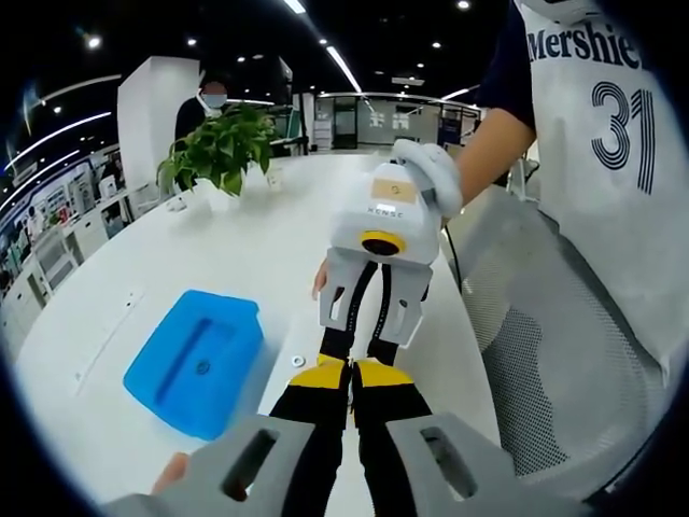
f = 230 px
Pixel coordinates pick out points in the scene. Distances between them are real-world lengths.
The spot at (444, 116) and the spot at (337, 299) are 625.3 centimetres apart.
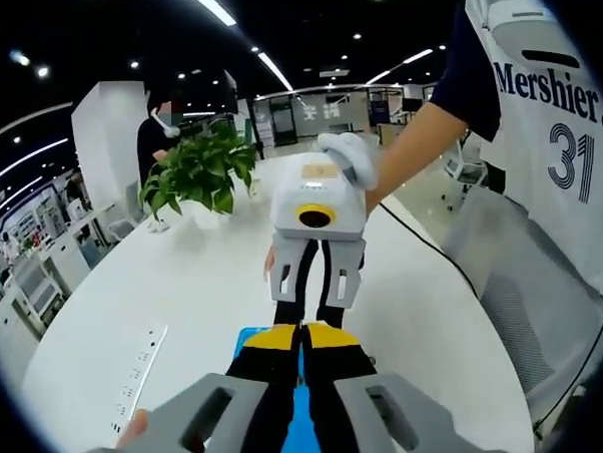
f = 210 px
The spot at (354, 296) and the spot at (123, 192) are 290.8 centimetres apart.
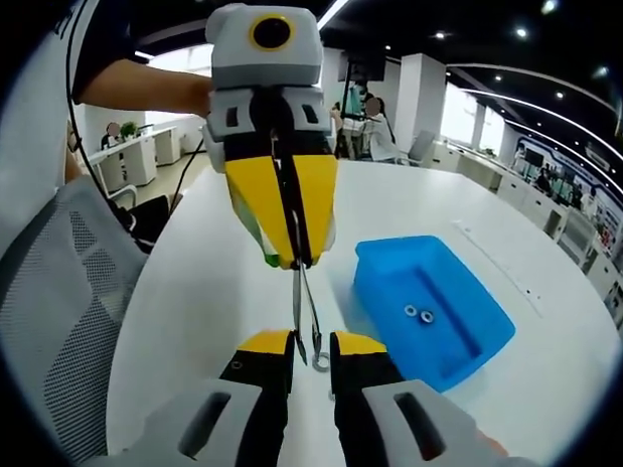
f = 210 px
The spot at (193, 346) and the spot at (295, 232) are 16.2 centimetres apart.
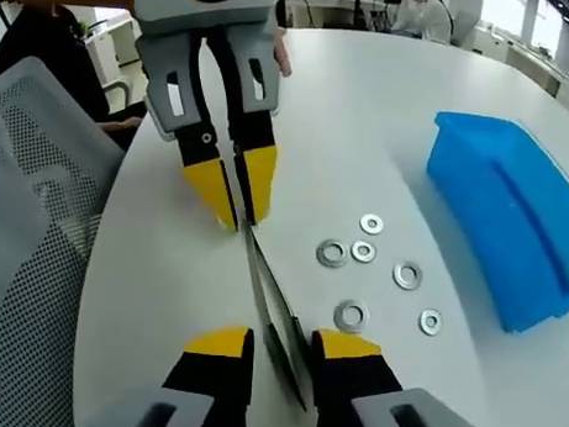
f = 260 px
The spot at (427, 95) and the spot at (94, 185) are 41.9 centimetres apart.
